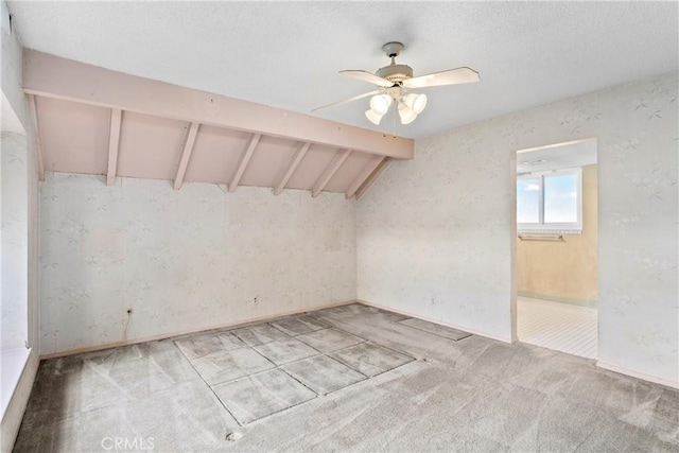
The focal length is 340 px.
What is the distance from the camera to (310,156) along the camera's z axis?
4.59 metres

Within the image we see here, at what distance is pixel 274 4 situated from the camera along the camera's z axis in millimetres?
1888

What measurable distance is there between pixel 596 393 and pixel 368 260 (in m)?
3.45

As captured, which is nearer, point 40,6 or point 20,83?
point 40,6

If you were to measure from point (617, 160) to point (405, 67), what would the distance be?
2253mm

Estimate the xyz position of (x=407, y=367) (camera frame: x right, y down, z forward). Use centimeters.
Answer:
(63, 130, 318)

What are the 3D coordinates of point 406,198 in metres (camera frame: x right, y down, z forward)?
(0.98, -0.40, 5.02)

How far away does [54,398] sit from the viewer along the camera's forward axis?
103 inches

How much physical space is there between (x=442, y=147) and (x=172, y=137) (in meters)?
3.23

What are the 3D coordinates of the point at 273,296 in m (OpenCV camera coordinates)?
(-0.95, 1.01, 4.95)

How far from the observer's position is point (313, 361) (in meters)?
3.34

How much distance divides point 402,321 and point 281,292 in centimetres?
177

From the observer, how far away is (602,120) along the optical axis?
3.15 m

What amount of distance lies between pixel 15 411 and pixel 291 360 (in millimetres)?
1975

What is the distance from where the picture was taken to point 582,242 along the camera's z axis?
5.41m

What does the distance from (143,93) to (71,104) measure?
69 cm

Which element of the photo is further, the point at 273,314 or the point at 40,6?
the point at 273,314

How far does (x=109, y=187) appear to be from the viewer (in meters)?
3.79

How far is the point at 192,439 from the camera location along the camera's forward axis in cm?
215

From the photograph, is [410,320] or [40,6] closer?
[40,6]

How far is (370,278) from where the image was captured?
18.6 feet

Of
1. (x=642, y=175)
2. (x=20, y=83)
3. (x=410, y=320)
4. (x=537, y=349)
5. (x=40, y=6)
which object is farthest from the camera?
(x=410, y=320)

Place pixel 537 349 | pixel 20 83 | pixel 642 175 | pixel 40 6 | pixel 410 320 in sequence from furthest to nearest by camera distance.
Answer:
pixel 410 320 > pixel 537 349 > pixel 642 175 > pixel 20 83 > pixel 40 6
